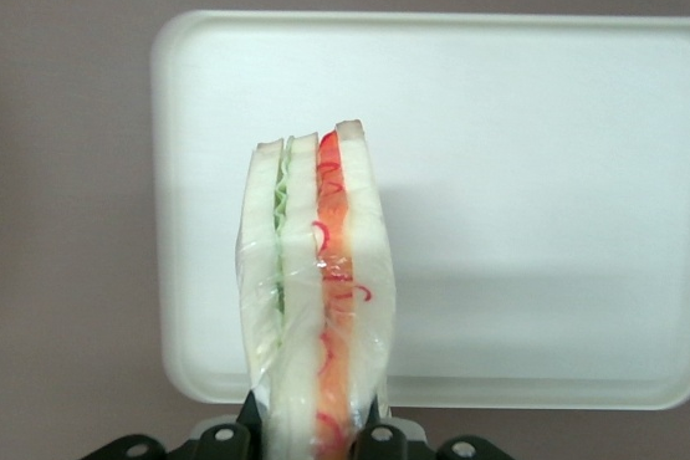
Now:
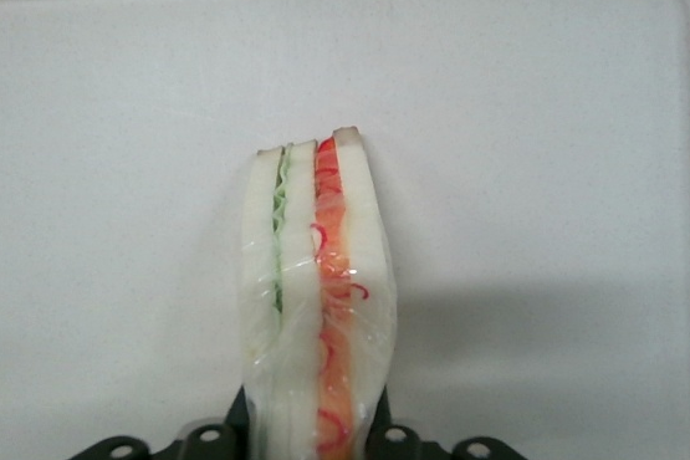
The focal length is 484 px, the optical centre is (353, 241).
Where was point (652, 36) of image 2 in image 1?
[684, 87]
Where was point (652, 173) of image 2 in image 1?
[670, 180]
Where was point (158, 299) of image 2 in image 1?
hidden
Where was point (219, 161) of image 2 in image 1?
[385, 148]
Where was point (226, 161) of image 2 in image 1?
[390, 149]
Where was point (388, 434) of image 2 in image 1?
on the gripper
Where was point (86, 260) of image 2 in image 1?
hidden
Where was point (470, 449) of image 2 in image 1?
on the gripper
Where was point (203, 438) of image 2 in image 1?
on the gripper
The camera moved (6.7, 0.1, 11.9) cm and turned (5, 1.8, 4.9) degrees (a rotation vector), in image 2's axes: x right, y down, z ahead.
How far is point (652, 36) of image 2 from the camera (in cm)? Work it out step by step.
Same point in image 1: (684, 87)
Lens distortion: small
Without the rotation = (684, 87) rotated by (-5, -1.8, -4.9) degrees = (642, 109)
Disparity in y = 109 - 36 = 73 px
Pixels from centre = 109 - 241 = -132 px
Depth = (focal length * move down - pixels from centre * move ahead) / disparity = (484 * 0.1 - (-132) * 11.9) / 73 = (48.4 - (-1570.8)) / 73 = 1619.2 / 73 = 22.2 cm
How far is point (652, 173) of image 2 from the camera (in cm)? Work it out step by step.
Same point in image 1: (670, 180)
Lens distortion: small
Without the rotation = (670, 180) rotated by (-5, -1.8, -4.9) degrees = (642, 198)
Disparity in y = 198 - 173 = 25 px
Pixels from centre = 198 - 241 = -43 px
Depth = (focal length * move down - pixels from centre * move ahead) / disparity = (484 * 0.1 - (-43) * 11.9) / 25 = (48.4 - (-511.7)) / 25 = 560.1 / 25 = 22.4 cm
